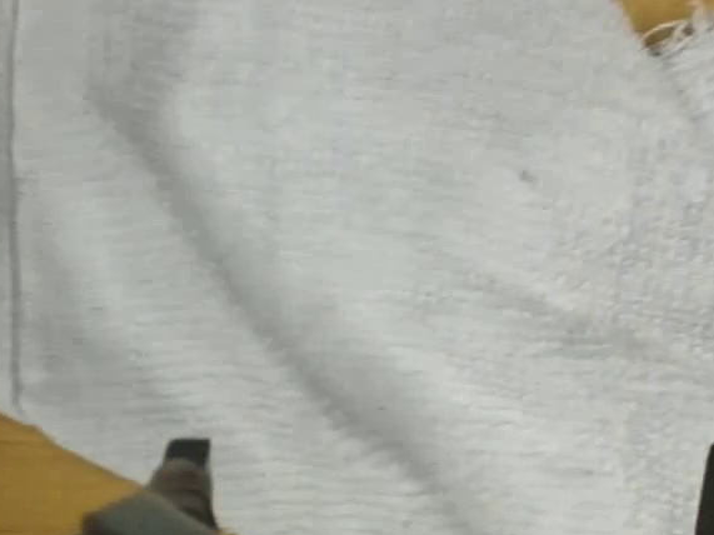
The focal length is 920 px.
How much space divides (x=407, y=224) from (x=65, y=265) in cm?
10.2

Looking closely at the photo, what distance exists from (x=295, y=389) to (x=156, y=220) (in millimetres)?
65

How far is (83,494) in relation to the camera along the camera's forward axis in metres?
0.264

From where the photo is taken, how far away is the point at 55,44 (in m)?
0.270

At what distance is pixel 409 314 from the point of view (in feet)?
0.905

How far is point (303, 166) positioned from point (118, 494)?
0.113 meters

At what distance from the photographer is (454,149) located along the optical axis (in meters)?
0.281

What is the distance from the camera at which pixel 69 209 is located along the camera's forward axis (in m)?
0.268

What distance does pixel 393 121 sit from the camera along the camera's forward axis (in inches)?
11.04

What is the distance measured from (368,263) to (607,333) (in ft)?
0.244

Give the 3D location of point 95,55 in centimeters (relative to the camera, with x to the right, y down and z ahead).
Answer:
(-7.7, -6.2, 27.2)

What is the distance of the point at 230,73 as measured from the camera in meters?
0.277

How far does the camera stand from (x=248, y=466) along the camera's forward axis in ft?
0.875

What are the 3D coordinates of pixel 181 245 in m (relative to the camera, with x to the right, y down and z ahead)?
(-0.052, -0.006, 0.271)

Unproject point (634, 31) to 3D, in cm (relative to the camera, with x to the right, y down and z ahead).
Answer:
(8.2, -7.0, 28.8)

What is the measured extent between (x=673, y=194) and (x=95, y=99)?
6.86 inches

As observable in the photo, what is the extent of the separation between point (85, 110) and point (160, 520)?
0.609ft

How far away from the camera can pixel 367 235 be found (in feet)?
0.909
